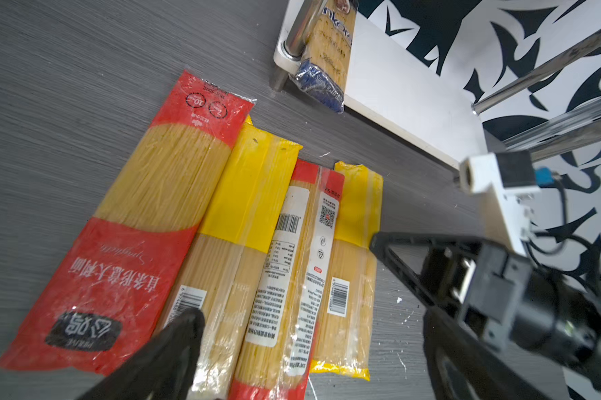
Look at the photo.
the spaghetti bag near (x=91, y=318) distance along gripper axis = 53mm
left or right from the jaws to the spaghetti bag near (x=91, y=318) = left
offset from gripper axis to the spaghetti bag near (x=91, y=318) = 160mm to the left and 67mm down
